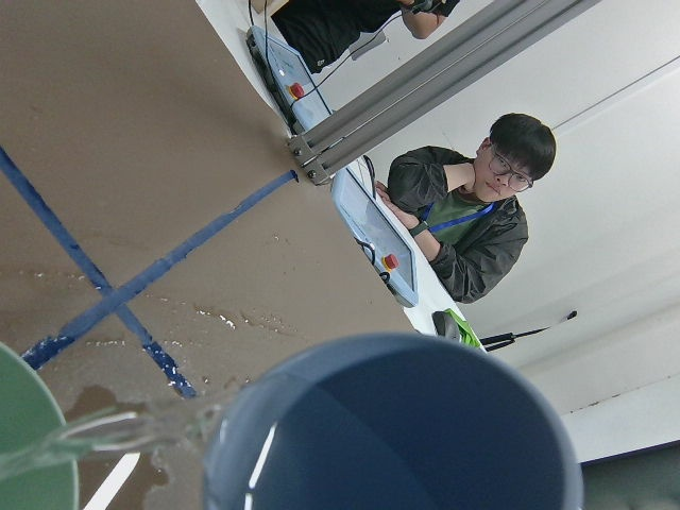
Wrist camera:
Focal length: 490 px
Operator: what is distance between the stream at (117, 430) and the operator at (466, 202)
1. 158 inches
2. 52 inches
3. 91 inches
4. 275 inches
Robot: 2. 52 inches
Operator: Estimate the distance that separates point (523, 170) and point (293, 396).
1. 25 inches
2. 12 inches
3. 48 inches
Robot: 3. 48 inches
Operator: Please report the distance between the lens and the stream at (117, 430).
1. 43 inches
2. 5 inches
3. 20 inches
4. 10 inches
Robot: 4. 10 inches
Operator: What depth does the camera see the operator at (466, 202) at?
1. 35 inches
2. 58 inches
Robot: 2. 58 inches
